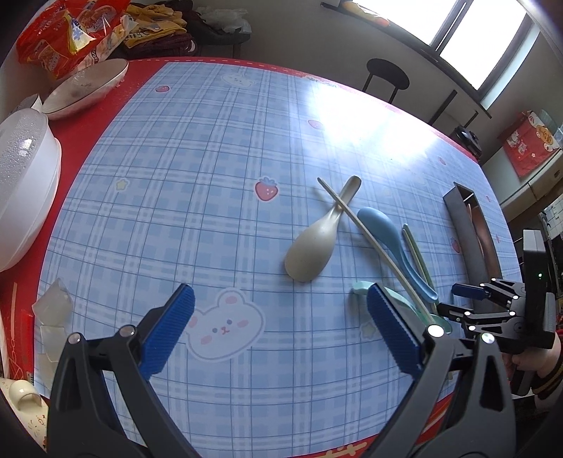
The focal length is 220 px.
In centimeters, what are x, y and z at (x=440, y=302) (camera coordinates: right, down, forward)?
(20.2, 9.7, 20.9)

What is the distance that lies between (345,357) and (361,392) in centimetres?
4.5

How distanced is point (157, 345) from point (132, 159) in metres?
0.23

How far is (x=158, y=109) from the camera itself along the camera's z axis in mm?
251

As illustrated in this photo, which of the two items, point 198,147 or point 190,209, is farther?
point 198,147

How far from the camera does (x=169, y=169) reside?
210mm

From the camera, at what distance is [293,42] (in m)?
0.82

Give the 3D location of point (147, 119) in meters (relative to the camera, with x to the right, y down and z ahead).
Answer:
(-0.190, -0.152, 0.237)

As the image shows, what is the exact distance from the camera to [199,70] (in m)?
0.33

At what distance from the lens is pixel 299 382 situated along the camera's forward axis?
14.9 centimetres

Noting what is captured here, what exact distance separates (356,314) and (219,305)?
0.13 metres

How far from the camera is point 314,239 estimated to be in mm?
193

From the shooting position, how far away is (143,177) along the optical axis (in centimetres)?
19.7

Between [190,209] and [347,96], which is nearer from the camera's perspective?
[190,209]

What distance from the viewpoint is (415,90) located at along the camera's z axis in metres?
1.01

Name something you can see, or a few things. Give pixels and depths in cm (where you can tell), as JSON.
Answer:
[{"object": "white bowl", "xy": [88, 88]}, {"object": "white lidded container", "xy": [21, 190]}, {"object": "black stool", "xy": [386, 76], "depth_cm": 82.4}, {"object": "beige spoon", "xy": [314, 243], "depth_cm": 19.1}, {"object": "cream mug", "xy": [24, 397]}]

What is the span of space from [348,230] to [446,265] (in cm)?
18.7

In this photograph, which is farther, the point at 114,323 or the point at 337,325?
the point at 337,325
